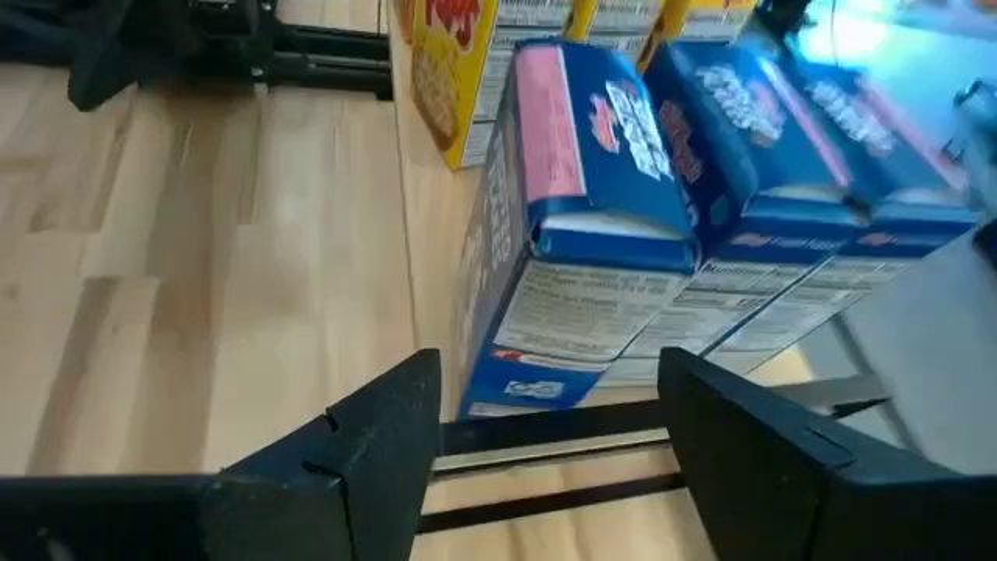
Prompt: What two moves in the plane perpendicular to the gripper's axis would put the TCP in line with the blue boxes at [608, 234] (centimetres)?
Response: 1.1 cm to the right / 2.6 cm up

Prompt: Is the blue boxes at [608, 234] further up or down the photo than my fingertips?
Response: up

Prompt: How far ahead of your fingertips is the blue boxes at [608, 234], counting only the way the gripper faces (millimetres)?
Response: 11 mm

